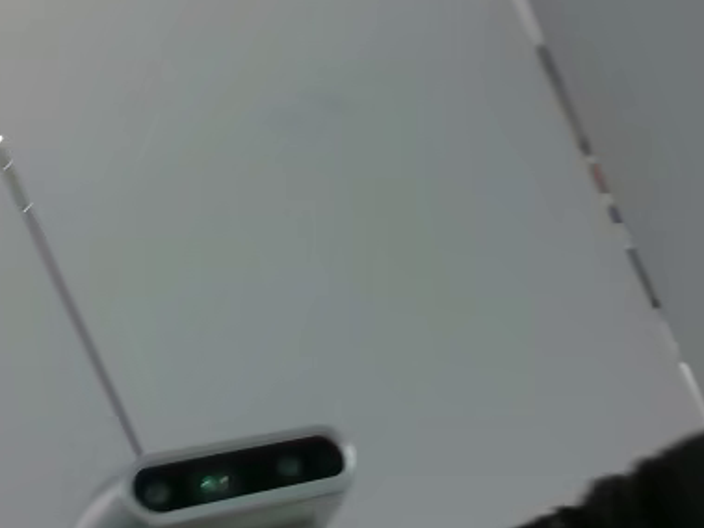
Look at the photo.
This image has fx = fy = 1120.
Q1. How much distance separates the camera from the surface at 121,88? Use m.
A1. Looks like 0.802 m.

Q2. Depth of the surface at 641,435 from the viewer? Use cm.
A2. It's roughly 87.1 cm from the lens.

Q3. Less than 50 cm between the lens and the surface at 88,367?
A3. no

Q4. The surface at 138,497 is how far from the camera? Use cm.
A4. I'd estimate 29.3 cm.

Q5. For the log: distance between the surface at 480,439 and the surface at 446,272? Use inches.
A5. approx 5.0 in

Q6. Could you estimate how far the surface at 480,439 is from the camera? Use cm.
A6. Close to 84.6 cm.

